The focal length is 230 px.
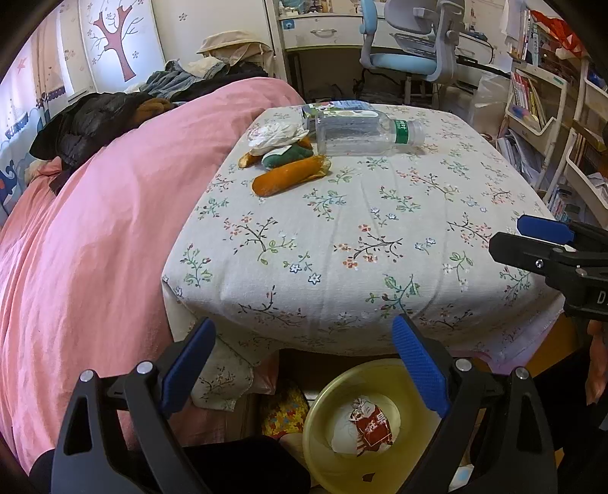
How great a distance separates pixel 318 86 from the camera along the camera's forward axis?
4.617 feet

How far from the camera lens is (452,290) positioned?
157 millimetres

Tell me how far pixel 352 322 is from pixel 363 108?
0.320 metres

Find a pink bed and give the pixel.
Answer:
(95, 228)

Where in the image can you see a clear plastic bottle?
[365,133]

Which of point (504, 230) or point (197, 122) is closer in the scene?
point (504, 230)

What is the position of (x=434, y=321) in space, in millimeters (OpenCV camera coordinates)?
(113, 57, 173)

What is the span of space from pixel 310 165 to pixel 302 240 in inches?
4.15

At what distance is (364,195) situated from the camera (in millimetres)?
240

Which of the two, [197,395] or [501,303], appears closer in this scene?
[501,303]

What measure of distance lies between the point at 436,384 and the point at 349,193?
0.212 meters

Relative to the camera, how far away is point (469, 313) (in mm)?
165

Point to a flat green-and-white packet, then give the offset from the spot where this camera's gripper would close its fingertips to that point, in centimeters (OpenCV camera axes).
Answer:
[334, 108], offset (4.8, -25.9, 17.5)

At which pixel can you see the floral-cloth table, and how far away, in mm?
(372, 213), 220 mm

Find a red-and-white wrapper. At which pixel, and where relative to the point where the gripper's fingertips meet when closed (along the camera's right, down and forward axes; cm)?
(371, 426), offset (14.3, 32.8, 25.5)

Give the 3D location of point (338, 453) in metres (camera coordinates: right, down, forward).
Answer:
(0.073, 0.423, 0.361)

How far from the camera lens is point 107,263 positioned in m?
0.180

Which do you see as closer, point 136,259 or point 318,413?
point 136,259

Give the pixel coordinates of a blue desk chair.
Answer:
(410, 57)

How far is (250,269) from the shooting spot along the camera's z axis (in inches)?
7.31

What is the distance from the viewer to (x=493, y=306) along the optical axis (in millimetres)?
156

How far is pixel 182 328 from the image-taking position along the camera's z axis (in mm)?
205

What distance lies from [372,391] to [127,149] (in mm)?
730
